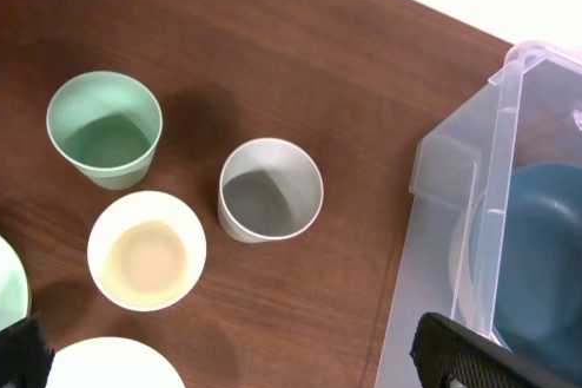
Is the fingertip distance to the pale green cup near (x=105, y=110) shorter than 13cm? No
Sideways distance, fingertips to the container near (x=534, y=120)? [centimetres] Right: 27.6cm
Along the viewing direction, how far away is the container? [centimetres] 35.0cm
